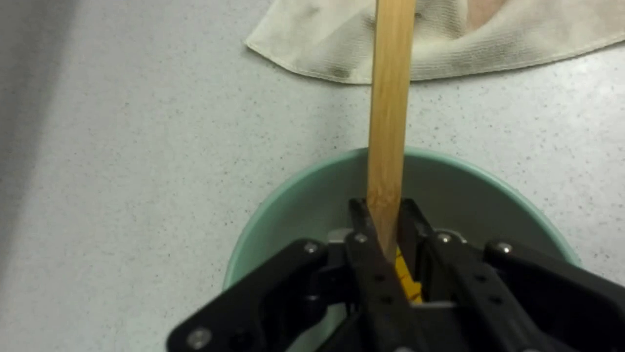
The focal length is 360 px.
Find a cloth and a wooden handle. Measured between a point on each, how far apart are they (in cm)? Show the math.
Cloth: at (478, 35), depth ≈ 22.9 cm
Wooden handle: at (383, 171), depth ≈ 15.9 cm
Offset in the image plane ≈ 11.6 cm
Depth offset = 22.9 - 15.9 = 7.0 cm
Distance = √(offset in the image plane² + depth offset²) = √(11.6² + 7.0²) = 13.5 cm
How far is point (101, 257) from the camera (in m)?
0.33
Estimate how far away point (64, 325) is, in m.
0.33
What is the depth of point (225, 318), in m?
0.09
